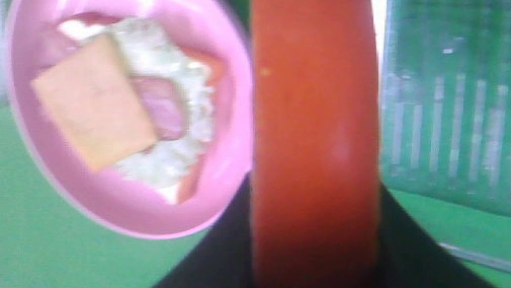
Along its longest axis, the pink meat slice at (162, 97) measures 4 centimetres.
